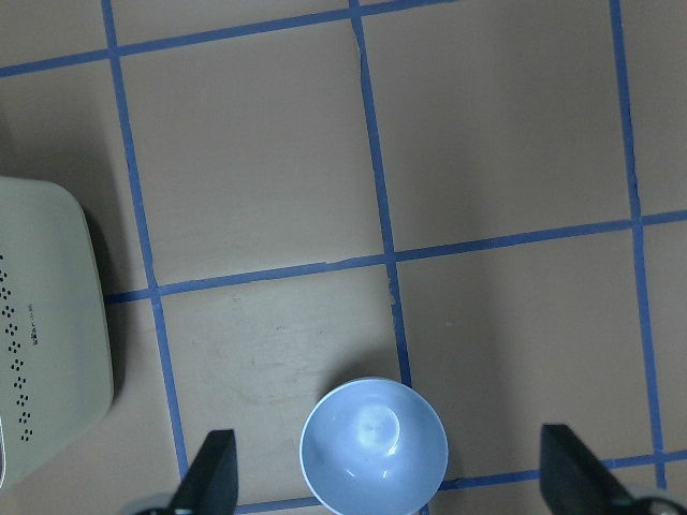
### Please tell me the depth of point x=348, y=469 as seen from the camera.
Around 502 millimeters.

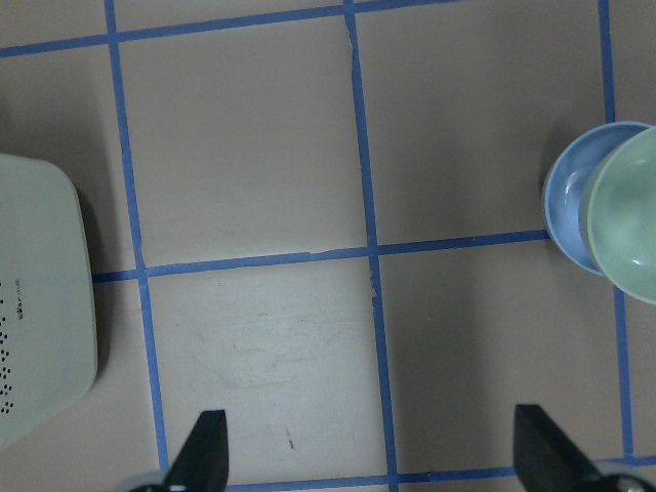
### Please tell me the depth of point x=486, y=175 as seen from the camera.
Around 472 millimeters.

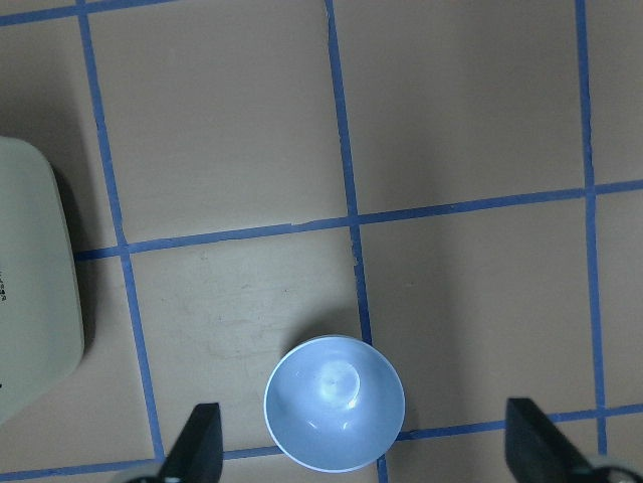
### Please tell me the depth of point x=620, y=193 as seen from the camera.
Around 470 millimeters.

